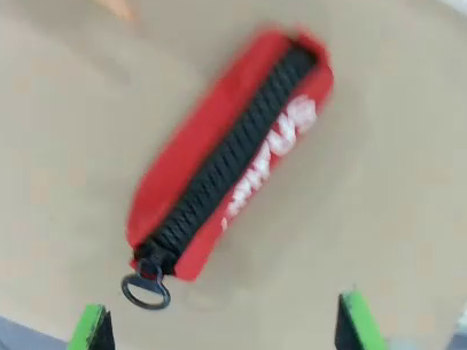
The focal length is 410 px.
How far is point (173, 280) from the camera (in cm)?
38.4
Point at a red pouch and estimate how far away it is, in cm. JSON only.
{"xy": [232, 157], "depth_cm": 26.5}
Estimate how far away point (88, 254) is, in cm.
38.2
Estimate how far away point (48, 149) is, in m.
0.367
